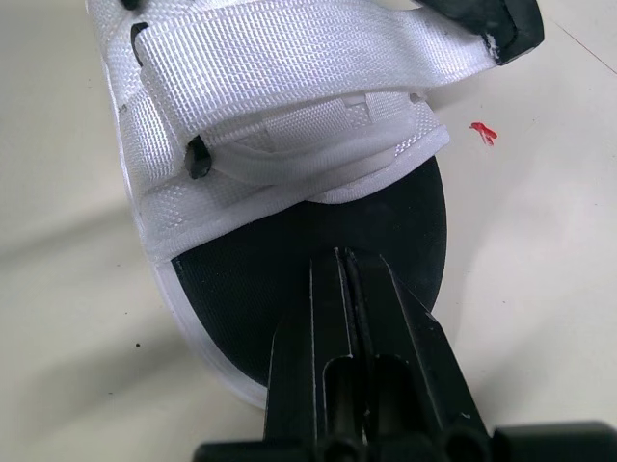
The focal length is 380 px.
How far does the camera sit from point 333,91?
0.080 meters

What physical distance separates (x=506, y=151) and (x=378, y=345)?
0.132 m

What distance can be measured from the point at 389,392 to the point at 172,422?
0.063 meters

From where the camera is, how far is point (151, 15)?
82 mm

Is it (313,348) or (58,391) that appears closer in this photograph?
(313,348)

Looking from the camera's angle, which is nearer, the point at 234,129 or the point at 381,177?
the point at 234,129

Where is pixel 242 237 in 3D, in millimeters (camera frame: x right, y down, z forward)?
(-17, 1, 94)

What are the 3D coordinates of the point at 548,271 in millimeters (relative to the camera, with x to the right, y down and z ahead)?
(90, 15, 141)

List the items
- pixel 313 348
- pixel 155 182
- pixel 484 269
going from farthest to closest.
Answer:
pixel 484 269 > pixel 155 182 > pixel 313 348

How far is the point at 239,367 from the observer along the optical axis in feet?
0.301

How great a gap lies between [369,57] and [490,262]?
0.282ft

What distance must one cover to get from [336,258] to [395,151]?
0.128ft

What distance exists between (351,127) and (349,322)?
0.161 ft

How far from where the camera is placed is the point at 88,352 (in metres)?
0.097

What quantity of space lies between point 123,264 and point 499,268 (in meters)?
0.124

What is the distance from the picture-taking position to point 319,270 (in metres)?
0.083

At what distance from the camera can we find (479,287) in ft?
0.422

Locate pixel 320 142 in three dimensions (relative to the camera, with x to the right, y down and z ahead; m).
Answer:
(0.002, -0.021, 0.090)

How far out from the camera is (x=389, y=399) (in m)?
0.062

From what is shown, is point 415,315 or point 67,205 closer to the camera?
point 415,315

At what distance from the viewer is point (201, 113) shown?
70 mm

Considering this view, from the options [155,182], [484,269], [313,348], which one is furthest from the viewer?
[484,269]

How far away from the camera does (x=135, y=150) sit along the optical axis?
0.090 m
